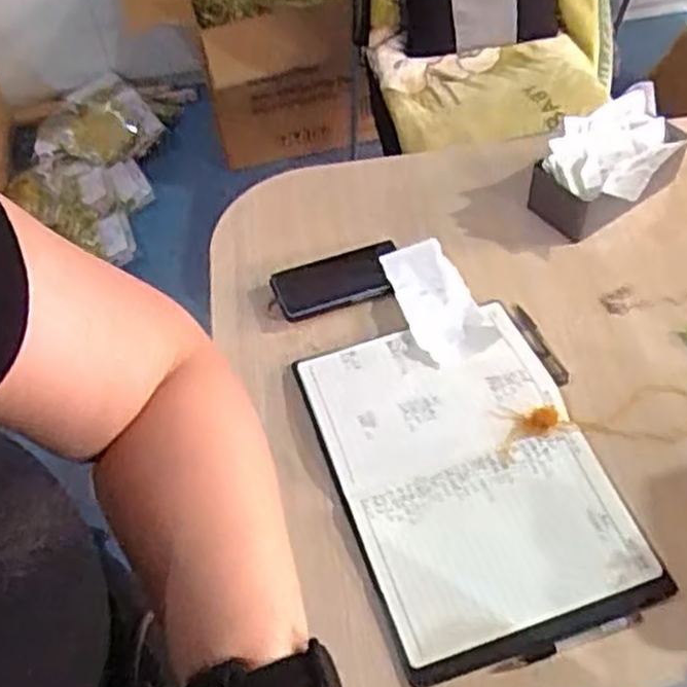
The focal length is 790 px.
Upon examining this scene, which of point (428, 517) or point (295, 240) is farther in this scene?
point (295, 240)

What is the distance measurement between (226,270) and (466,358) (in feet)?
1.089

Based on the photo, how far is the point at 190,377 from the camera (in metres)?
0.407

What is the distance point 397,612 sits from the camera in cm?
72.9

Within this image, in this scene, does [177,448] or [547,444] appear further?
[547,444]

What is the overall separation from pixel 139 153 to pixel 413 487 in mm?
1602

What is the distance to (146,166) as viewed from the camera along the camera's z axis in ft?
6.740

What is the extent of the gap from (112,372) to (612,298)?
688mm

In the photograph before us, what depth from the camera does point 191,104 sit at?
2.263 meters

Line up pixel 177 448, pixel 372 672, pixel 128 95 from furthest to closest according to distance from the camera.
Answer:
pixel 128 95
pixel 372 672
pixel 177 448

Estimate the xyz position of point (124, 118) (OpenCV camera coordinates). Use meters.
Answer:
(-0.597, -0.614, 2.135)

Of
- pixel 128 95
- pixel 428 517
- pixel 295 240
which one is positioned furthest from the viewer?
pixel 128 95

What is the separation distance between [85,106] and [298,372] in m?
1.691

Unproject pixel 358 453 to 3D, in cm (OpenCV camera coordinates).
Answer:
(1.5, 11.1, 80.8)

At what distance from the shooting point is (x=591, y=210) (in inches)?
37.38

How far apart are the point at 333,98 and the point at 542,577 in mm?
1409

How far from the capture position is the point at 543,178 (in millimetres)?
963

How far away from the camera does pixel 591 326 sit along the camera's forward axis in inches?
35.52

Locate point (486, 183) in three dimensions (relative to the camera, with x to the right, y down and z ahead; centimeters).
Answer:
(19.0, -21.3, 105.9)

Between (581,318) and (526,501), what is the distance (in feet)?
0.798

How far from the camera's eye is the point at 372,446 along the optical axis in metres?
0.811

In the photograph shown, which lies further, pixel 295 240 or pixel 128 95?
pixel 128 95

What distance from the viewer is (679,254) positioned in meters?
0.961
